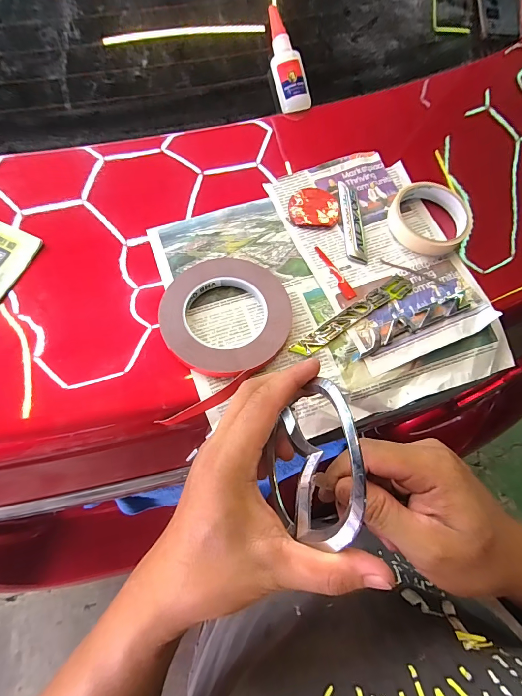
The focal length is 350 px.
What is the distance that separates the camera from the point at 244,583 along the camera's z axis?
0.594ft

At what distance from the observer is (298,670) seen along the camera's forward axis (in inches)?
8.95

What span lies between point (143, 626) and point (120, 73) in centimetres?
56.2

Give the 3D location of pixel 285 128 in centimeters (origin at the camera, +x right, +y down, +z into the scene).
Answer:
(3.2, -28.2, 46.9)

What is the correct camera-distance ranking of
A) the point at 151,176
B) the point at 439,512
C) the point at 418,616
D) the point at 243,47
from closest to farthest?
the point at 439,512
the point at 418,616
the point at 151,176
the point at 243,47

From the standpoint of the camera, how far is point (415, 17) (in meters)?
0.53

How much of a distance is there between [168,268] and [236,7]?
0.36 metres

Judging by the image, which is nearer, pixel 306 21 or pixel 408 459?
pixel 408 459

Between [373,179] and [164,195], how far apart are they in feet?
0.82

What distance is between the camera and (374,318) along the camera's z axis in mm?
359

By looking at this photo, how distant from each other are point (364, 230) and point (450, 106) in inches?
79.77

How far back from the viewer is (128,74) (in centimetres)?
44.7

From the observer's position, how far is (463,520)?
19.5 cm

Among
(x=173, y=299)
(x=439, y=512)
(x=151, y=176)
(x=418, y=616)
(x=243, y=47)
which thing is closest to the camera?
(x=439, y=512)

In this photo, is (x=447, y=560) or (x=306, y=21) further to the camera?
(x=306, y=21)

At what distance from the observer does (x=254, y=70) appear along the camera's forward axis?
477 mm

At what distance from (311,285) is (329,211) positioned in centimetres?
10.4

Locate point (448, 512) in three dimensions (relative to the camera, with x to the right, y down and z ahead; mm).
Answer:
(110, 96, 199)

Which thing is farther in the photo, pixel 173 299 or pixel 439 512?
pixel 173 299

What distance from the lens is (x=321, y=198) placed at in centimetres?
42.1

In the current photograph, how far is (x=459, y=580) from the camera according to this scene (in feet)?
0.64

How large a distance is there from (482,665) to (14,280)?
493 millimetres

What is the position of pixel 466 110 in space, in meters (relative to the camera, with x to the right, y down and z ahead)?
(1.004, -1.151, 1.787)
